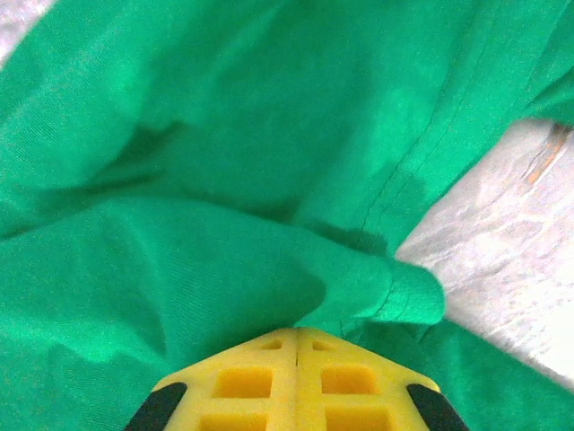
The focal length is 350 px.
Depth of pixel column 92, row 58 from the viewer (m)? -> 0.110 meters
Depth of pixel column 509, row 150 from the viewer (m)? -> 0.113 meters
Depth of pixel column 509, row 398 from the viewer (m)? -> 0.107 meters
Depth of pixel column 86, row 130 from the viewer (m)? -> 0.117 meters
